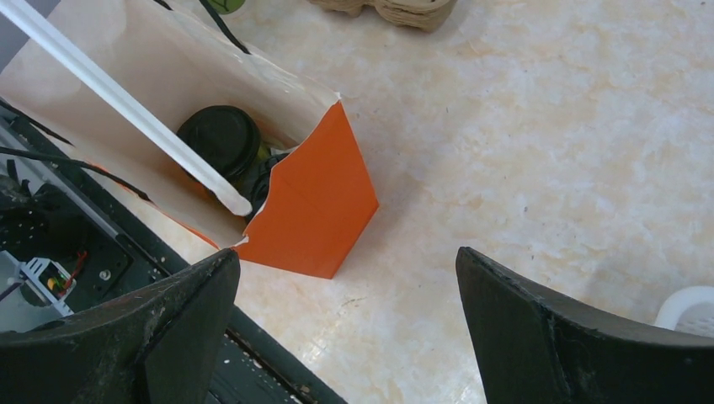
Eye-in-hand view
Input: Which object lies further away from the lens, the point at (x=615, y=191) or the point at (x=61, y=204)?
Output: point at (x=61, y=204)
Input: What's the distance to the point at (x=600, y=336) from the camera position, in m? Just the number.
Output: 0.065
Input: Looking at this photo, is the point at (x=194, y=385) farther from the camera than the point at (x=40, y=322)?
Output: no
Input: Taking 0.2 metres as the threshold, is the point at (x=385, y=151) beyond it from the camera?
Output: yes
Input: please estimate depth for the point at (x=578, y=252)
(Unit: m) Just the number.
Output: 0.409
Input: Next, the distance between the point at (x=40, y=322) and the point at (x=61, y=204). (Unit: m) Just the number.
Output: 0.166
